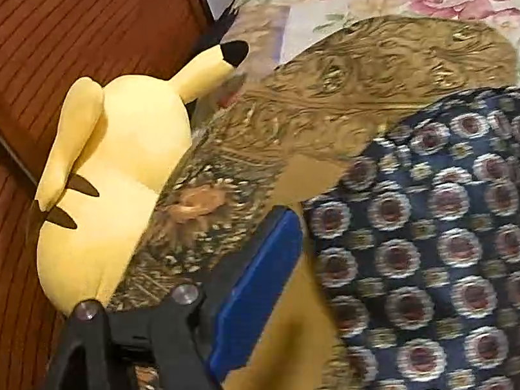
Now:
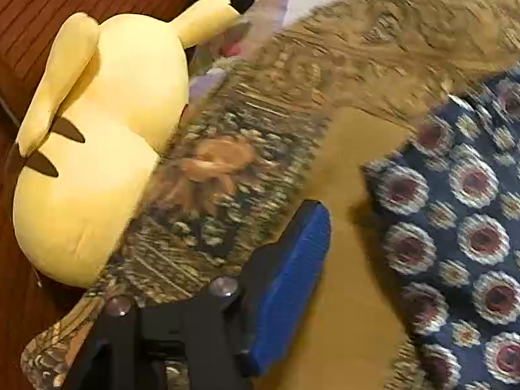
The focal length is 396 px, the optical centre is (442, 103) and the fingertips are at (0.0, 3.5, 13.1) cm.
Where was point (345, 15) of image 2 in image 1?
[300, 71]
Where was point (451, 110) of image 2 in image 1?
[376, 150]
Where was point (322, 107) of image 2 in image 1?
[280, 155]
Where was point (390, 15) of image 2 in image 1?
[337, 68]
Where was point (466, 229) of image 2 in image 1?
[383, 250]
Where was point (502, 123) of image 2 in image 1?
[419, 157]
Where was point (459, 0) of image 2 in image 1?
[394, 48]
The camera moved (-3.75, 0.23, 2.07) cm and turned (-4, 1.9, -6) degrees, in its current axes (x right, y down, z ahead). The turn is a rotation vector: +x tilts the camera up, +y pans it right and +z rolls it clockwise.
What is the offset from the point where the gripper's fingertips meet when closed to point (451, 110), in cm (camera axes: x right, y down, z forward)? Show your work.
Same point in image 1: (376, 150)
Lens distortion: small
Without the rotation = (376, 150) rotated by (4, -1.9, 6) degrees = (360, 115)
Parallax in x = 360 − 451 = -91 px
Pixels from centre = 360 − 442 = -82 px
Depth = (focal length × move right − pixels from centre × move ahead) / parallax = (396 × (-3.75) − (-82) × 2.07) / (-91) = (-1485 − (-169.74)) / (-91) = -1315.26 / (-91) = 14.5 cm
Right of the camera = (x − centre x) × depth / focal length = (451 − 442) × 14.5 / 396 = 0.3 cm
Down from the camera = (y − centre y) × depth / focal length = (110 − 103) × 14.5 / 396 = 0.3 cm
Offset = (right, down, depth) − fingertips = (0.3, 0.3, 14.5) − (0.0, 3.5, 13.1) = (0.3, -3.2, 1.4) cm
Would closing now pinch that exact spot? no
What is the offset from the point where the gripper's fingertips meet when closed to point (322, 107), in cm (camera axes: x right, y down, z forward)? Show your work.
Same point in image 1: (280, 155)
Lens distortion: too large to triangulate
Depth by eye ≈ 15.4 cm
Right of the camera = (x − centre x) × depth / focal length = (322 − 442) × 15.4 / 396 = -4.7 cm
Down from the camera = (y − centre y) × depth / focal length = (107 − 103) × 15.4 / 396 = 0.2 cm
Offset = (right, down, depth) − fingertips = (-4.7, 0.2, 15.4) − (0.0, 3.5, 13.1) = (-4.7, -3.3, 2.3) cm
Would closing now pinch that exact spot? no
